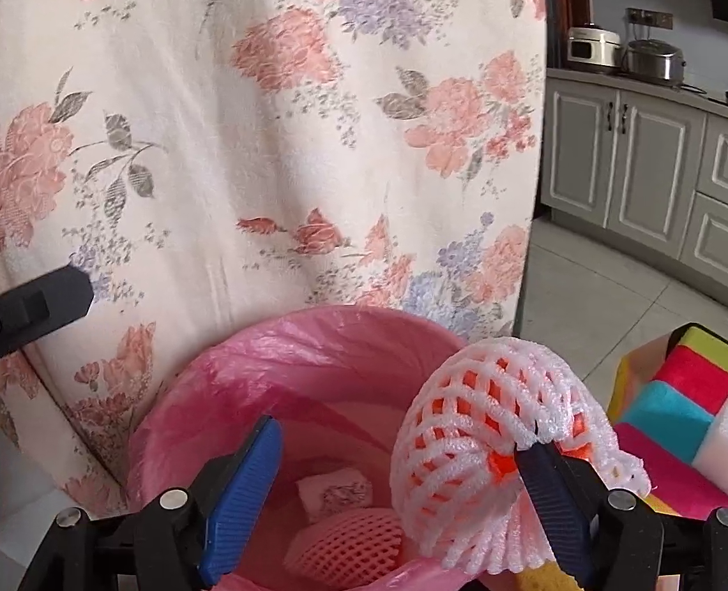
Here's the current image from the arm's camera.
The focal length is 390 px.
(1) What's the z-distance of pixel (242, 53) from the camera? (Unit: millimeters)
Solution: Depth: 243 millimeters.
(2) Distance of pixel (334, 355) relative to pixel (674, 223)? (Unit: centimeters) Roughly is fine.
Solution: Roughly 157 centimeters.
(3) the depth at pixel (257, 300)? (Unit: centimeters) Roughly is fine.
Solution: 36 centimeters or so.
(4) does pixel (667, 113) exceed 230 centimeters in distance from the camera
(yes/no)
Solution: no
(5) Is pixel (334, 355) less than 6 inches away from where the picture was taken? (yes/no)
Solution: no
